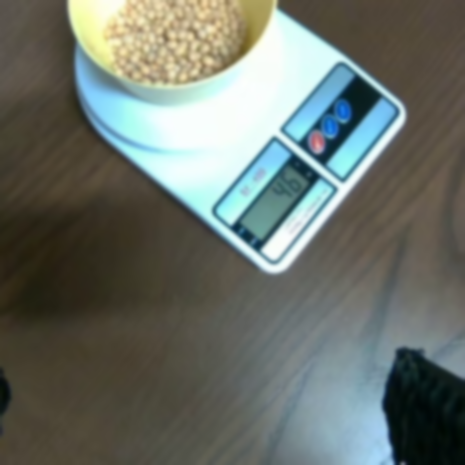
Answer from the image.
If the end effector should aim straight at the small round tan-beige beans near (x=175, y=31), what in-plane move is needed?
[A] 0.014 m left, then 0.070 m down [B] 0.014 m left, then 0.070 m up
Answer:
[B] 0.014 m left, then 0.070 m up
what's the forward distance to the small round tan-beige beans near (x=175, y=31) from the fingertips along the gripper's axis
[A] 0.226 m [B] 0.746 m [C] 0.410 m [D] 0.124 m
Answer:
[A] 0.226 m
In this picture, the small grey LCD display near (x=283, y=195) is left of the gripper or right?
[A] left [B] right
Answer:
[B] right
